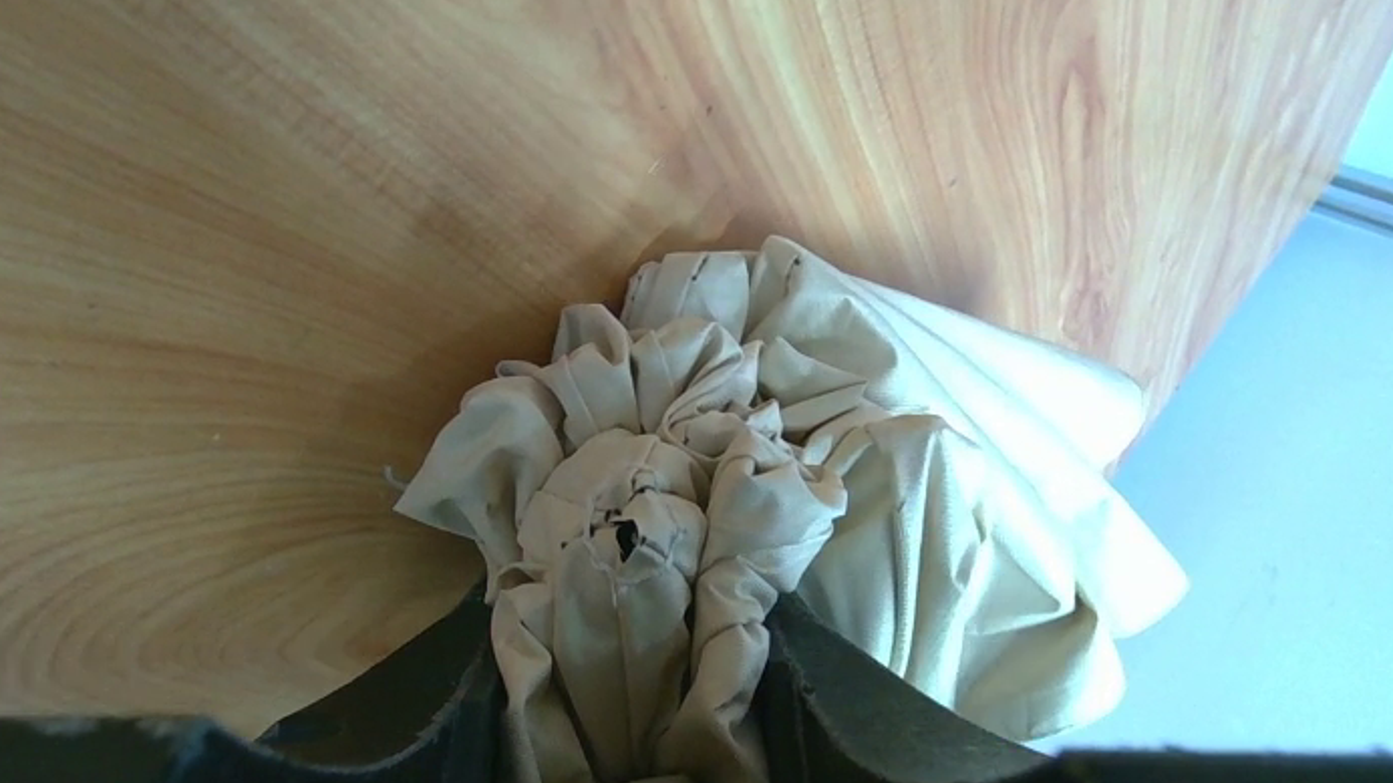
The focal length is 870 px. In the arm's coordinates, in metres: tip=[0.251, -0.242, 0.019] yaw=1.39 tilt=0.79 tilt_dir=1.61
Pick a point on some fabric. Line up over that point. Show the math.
Fabric: at (776, 435)
Going straight down, the gripper lands at: (579, 511)
Error right in the picture ≈ 0.013 m
Error up in the picture ≈ 0.029 m
Picture right, in the arm's axes = (cos(yaw), sin(yaw)) = (cos(1.39), sin(1.39)) = (0.180, 0.984)
Picture up, in the arm's axes = (-sin(yaw), cos(yaw)) = (-0.984, 0.180)
Move = error right · picture right + error up · picture up = 0.013 · (0.180, 0.984) + 0.029 · (-0.984, 0.180) = (-0.026, 0.018) m
Target = tip + move = (0.251, -0.242) + (-0.026, 0.018) = (0.225, -0.224) m
Distance to move = √((-0.026)² + 0.018²) = 0.032 m
Lined up before moving (within 0.02 m)? 0.032 ≥ 0.02, so no
